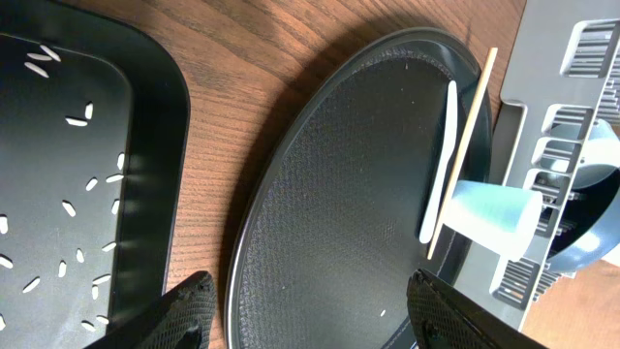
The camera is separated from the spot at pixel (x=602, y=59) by 0.343 m.
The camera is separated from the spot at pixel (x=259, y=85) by 0.176 m.
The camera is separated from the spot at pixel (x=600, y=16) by 0.345 m.
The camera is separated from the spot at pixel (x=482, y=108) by 0.340 m.
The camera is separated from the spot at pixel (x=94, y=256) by 0.140 m.
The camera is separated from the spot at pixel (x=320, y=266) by 0.250 m.
